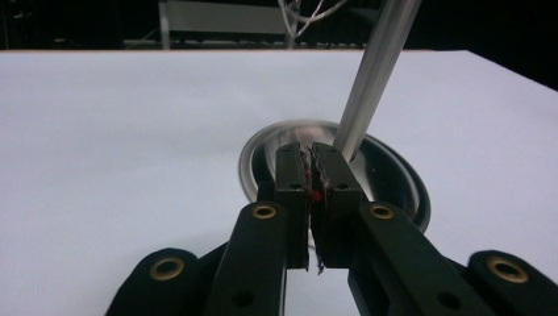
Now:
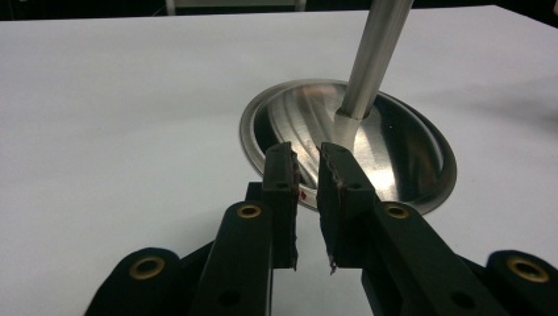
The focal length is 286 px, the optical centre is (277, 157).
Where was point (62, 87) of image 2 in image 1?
[76, 123]
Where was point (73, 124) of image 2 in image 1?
[86, 159]
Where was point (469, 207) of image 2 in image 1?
[440, 244]
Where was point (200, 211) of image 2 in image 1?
[203, 245]
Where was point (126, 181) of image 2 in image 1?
[137, 215]
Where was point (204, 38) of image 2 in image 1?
[206, 77]
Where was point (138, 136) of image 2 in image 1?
[147, 172]
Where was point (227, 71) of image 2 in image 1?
[227, 110]
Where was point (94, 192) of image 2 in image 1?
[107, 226]
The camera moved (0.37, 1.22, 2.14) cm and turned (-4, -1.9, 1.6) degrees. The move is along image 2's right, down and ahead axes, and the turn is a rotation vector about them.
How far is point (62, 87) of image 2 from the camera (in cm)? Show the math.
Match in image 1: (76, 123)
Lens distortion: small
Corrected for the turn = (76, 123) rotated by (4, 1.9, -1.6) degrees = (87, 109)
Parallax in x = 87 - 62 = 25 px
Pixels from centre = 87 - 277 = -190 px
Depth = (focal length * move right - pixels from centre * move ahead) / parallax = (286 * 0.37 - (-190) * 2.14) / 25 = (105.82 - (-406.6)) / 25 = 512.42 / 25 = 20.5 cm
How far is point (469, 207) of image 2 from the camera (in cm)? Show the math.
Match in image 1: (440, 244)
Lens distortion: small
Corrected for the turn = (440, 244) rotated by (4, 1.9, -1.6) degrees = (452, 219)
Parallax in x = 452 - 469 = -17 px
Pixels from centre = 452 - 277 = 175 px
Depth = (focal length * move right - pixels from centre * move ahead) / parallax = (286 * 0.37 - 175 * 2.14) / (-17) = (105.82 - 374.5) / (-17) = -268.68 / (-17) = 15.8 cm
